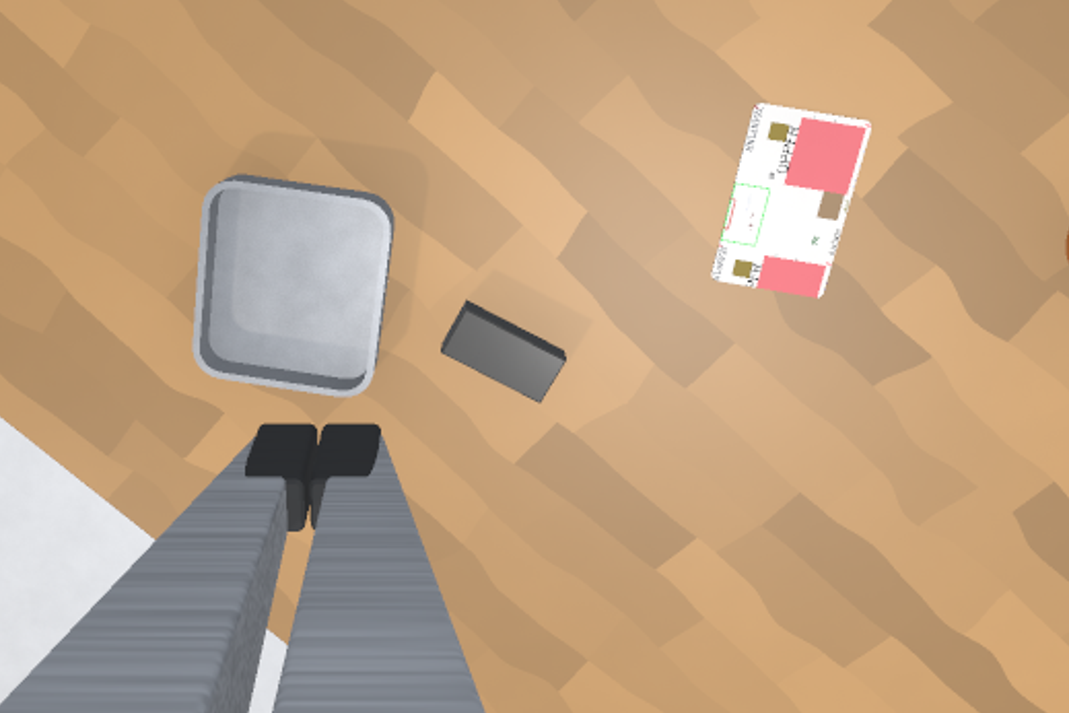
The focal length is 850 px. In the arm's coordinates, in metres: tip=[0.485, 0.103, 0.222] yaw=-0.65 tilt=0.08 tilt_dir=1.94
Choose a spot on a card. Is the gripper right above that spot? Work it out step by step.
Card: pixel (789, 198)
Going straight down, the gripper lands at: (428, 169)
Error right in the image ≈ 0.170 m
Error up in the image ≈ -0.012 m
Image right, in the arm's axes = (cos(yaw), sin(yaw)) = (cos(-0.65), sin(-0.65)) = (0.796, -0.605)
Image up, in the arm's axes = (-sin(yaw), cos(yaw)) = (0.605, 0.796)
Move = error right · image right + error up · image up = 0.170 · (0.796, -0.605) + (-0.012) · (0.605, 0.796) = (0.128, -0.112) m
Goal = tip + move = (0.485, 0.103) + (0.128, -0.112) = (0.613, -0.009) m
Distance to move = √(0.128² + (-0.112)²) = 0.170 m
Lined up (within 0.02 m)? 0.170 ≥ 0.02, so no
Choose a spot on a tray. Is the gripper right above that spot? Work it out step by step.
Tray: pixel (291, 285)
Going straight down, the gripper lands at: (428, 169)
Error right in the image ≈ -0.068 m
Error up in the image ≈ -0.059 m
Image right, in the arm's axes = (cos(yaw), sin(yaw)) = (cos(-0.65), sin(-0.65)) = (0.796, -0.605)
Image up, in the arm's axes = (-sin(yaw), cos(yaw)) = (0.605, 0.796)
Move = error right · image right + error up · image up = -0.068 · (0.796, -0.605) + (-0.059) · (0.605, 0.796) = (-0.090, -0.006) m
Goal = tip + move = (0.485, 0.103) + (-0.090, -0.006) = (0.395, 0.097) m
Distance to move = √((-0.090)² + (-0.006)²) = 0.090 m
Lined up (within 0.02 m)? 0.090 ≥ 0.02, so no
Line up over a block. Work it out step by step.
Block: pixel (503, 351)
Going straight down, the gripper lands at: (428, 169)
Error right in the image ≈ 0.037 m
Error up in the image ≈ -0.087 m
Image right, in the arm's axes = (cos(yaw), sin(yaw)) = (cos(-0.65), sin(-0.65)) = (0.796, -0.605)
Image up, in the arm's axes = (-sin(yaw), cos(yaw)) = (0.605, 0.796)
Move = error right · image right + error up · image up = 0.037 · (0.796, -0.605) + (-0.087) · (0.605, 0.796) = (-0.023, -0.092) m
Goal = tip + move = (0.485, 0.103) + (-0.023, -0.092) = (0.462, 0.011) m
Distance to move = √((-0.023)² + (-0.092)²) = 0.095 m
Lined up already (within 0.02 m)? 0.095 ≥ 0.02, so no
